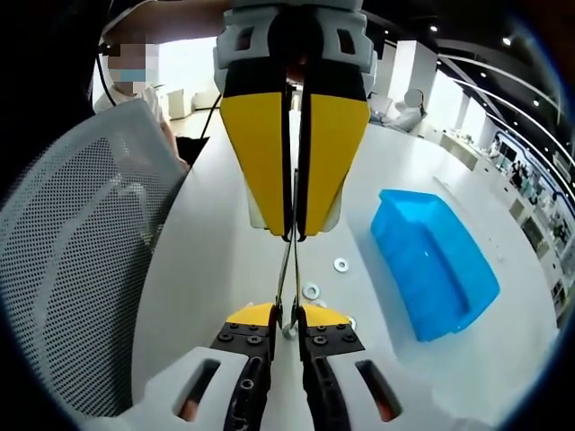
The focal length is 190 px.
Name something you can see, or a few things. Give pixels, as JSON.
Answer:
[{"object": "metal tweezers", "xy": [283, 271]}]

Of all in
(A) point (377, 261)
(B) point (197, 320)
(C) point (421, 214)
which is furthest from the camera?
(C) point (421, 214)

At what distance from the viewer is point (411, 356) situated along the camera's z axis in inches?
4.26

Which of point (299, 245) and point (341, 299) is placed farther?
point (299, 245)

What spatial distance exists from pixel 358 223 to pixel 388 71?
4412mm

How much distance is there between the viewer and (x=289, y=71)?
0.233ft

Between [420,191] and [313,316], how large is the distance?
361 millimetres

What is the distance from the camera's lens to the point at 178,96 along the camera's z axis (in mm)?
2695

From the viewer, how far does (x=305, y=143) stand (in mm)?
55

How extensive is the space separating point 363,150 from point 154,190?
17.72 inches

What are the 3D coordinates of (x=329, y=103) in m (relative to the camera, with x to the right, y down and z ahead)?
(0.013, -0.037, 0.052)

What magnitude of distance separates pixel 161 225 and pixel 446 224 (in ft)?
1.273

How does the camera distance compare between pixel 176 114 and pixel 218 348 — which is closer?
pixel 218 348

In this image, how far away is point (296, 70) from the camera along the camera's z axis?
70 millimetres

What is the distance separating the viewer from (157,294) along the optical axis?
5.13 inches

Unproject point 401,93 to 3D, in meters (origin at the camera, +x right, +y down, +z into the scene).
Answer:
(2.249, -2.546, 2.719)

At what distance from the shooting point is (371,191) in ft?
0.942

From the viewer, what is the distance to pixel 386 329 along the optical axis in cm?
13.0
